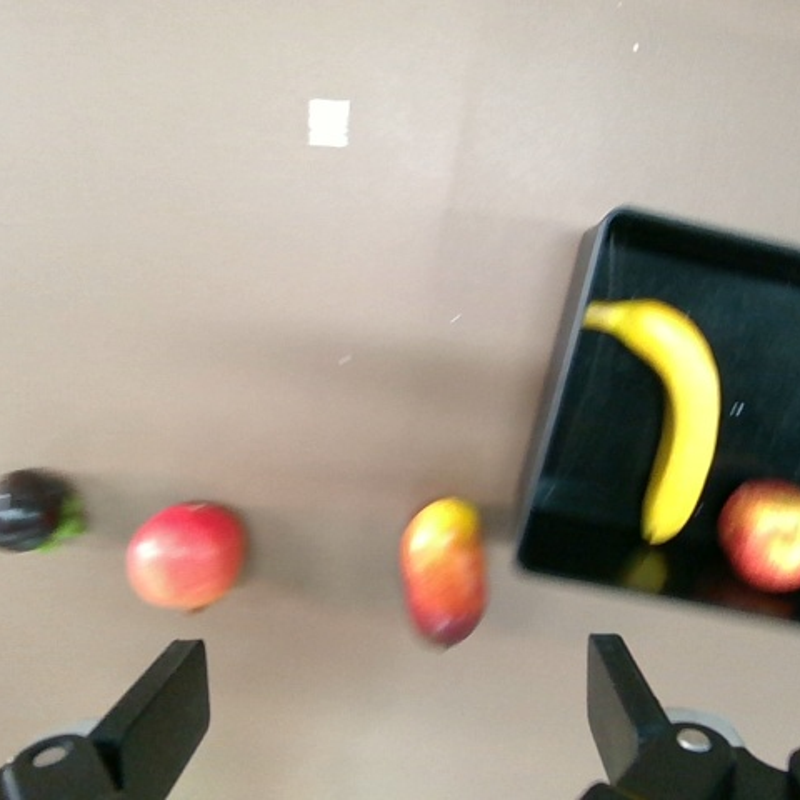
**Going 500 millimeters along the direction the fingers point: short of the apple seen at [772, 524] still?**
no

**What's the left-right separation from the fingertips to the apple seen at [772, 524]?**
The left/right gap between the gripper fingers and the apple seen at [772, 524] measures 245 millimeters to the right.

**Should you shift left or right to be lined up with the banana?**
To reach the banana, the hand has to go right.

